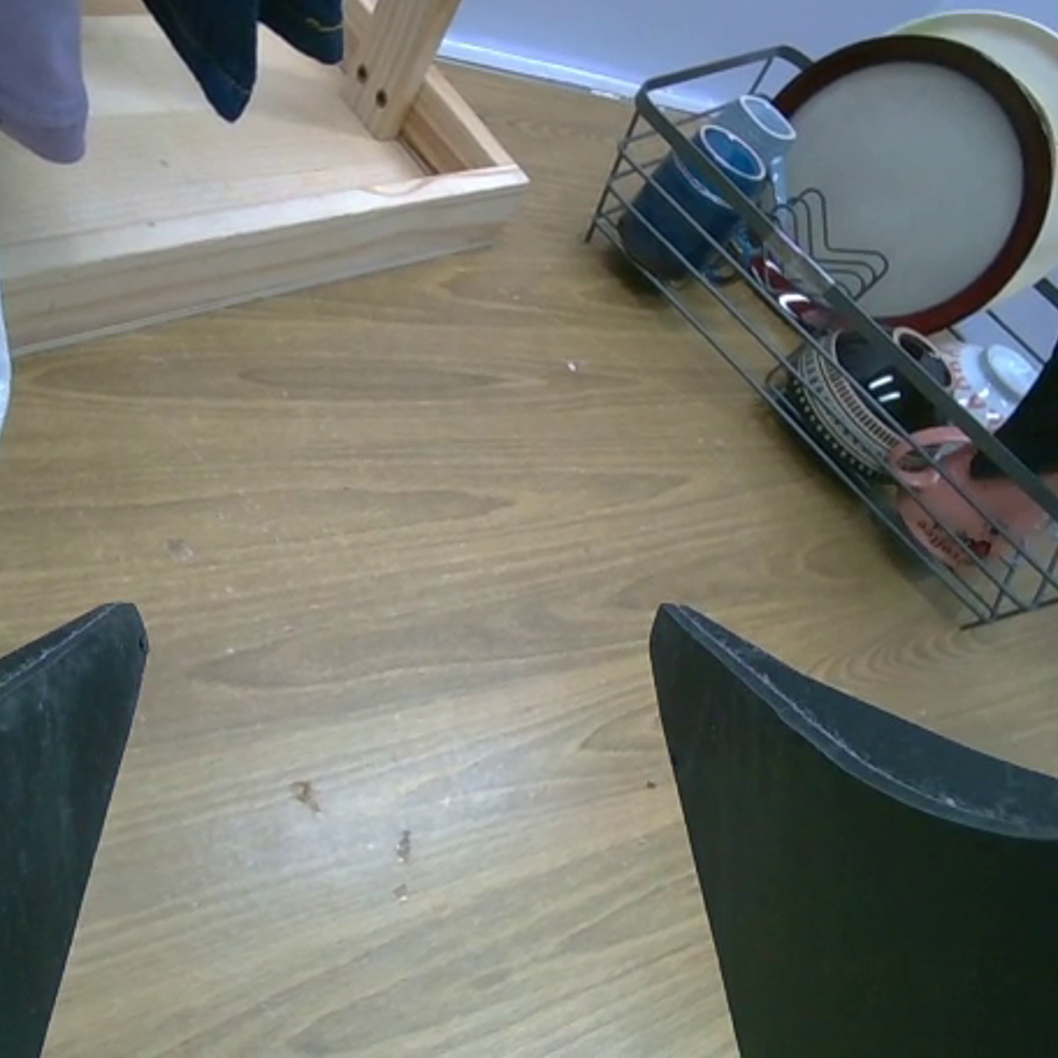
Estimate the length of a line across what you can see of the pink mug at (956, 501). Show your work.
True size ≈ 8.9 cm
Edges: (897, 443), (1001, 546)
Size in the image = √((1001 - 897)² + (546 - 443)²) = 146 px
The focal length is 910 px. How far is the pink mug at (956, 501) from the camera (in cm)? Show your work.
Depth = focal length · true size / size in the image = 910 · 8.9 / 146 = 55.5 cm
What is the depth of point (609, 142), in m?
0.727
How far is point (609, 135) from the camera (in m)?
0.734
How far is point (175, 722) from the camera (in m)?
0.344
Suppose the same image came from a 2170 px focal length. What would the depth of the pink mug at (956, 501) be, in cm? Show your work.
Depth = focal length · true size / size in the image = 2170 · 8.9 / 146 = 132.3 cm
